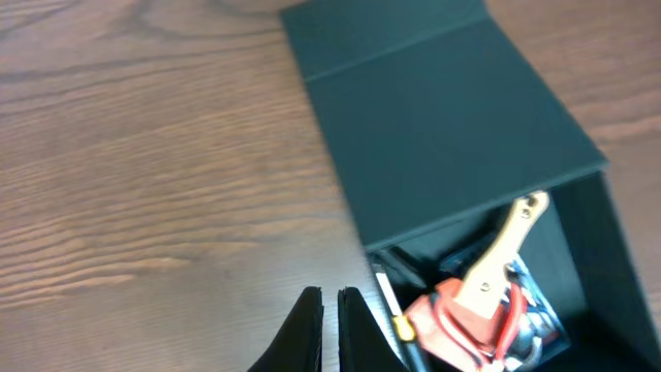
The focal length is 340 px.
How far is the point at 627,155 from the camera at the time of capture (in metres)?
0.338

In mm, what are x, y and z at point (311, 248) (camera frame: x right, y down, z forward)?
(-22, 63, 343)

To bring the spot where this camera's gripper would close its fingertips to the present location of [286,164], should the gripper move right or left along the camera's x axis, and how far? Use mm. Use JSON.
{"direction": "left", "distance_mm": 47}

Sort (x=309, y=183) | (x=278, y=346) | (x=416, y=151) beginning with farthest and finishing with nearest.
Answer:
1. (x=309, y=183)
2. (x=416, y=151)
3. (x=278, y=346)

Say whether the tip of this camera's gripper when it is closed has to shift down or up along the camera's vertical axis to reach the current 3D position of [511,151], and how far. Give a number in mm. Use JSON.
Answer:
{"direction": "up", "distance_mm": 62}

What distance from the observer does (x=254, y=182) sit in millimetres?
345

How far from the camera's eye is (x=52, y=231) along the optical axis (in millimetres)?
348

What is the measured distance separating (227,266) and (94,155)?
18.2cm

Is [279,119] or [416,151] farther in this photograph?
[279,119]

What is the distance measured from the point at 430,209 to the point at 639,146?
0.256 metres

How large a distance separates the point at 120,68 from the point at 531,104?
0.400 meters

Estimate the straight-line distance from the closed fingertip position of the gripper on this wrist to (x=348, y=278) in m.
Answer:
0.255

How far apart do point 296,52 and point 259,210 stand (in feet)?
0.547

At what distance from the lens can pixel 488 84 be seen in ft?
0.985

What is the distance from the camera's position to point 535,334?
316 millimetres

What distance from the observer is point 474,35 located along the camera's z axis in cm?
32.8

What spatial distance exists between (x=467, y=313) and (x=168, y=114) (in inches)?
13.85

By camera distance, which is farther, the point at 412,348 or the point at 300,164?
the point at 300,164

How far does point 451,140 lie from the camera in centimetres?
28.3

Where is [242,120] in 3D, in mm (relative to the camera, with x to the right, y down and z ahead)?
(-94, -68, 345)

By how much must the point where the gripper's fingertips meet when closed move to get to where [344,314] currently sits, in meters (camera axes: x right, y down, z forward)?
(0.003, -0.005, -0.021)

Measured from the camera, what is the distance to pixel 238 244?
0.345m

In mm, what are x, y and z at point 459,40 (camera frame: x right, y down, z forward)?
(124, -144, 329)

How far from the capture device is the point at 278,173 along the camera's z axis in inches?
13.55

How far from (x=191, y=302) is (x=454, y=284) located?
26.3cm

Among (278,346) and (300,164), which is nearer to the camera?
(278,346)

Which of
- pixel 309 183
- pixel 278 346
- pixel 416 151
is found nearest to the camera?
pixel 278 346
